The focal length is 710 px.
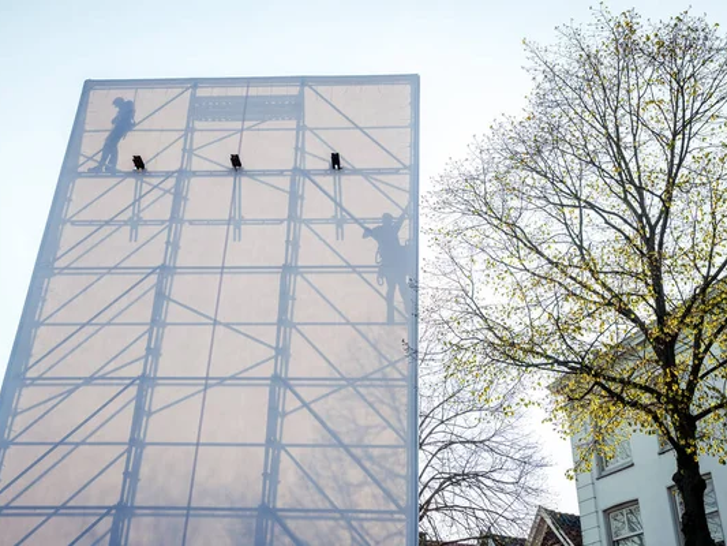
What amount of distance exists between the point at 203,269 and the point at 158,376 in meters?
2.04

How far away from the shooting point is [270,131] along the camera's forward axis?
552 inches

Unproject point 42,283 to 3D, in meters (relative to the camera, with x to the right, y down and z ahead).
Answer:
(-5.74, 0.18, 12.81)

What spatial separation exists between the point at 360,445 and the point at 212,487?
2.36 metres

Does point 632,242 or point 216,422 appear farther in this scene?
point 216,422

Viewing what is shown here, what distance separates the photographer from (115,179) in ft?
45.4

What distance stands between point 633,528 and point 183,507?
362 inches

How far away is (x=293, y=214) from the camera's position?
13138mm

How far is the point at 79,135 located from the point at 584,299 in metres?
10.6

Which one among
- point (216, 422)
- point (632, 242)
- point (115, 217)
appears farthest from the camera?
point (115, 217)

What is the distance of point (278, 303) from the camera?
12.3 m

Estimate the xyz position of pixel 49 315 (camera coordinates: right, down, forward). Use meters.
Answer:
(-5.48, 0.75, 12.48)

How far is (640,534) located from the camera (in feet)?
46.4

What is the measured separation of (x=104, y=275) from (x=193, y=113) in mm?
3782

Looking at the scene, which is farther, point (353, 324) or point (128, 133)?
point (128, 133)

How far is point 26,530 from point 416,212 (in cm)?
815

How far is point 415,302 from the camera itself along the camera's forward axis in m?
12.0

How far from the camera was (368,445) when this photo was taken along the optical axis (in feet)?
36.6

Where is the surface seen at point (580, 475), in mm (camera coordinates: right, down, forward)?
(5094, 4758, 16525)

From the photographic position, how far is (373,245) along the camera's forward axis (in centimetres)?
1274

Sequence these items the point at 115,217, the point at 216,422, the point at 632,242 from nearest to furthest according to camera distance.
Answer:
1. the point at 632,242
2. the point at 216,422
3. the point at 115,217

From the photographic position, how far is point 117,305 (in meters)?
12.5

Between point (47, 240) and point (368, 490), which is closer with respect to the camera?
point (368, 490)
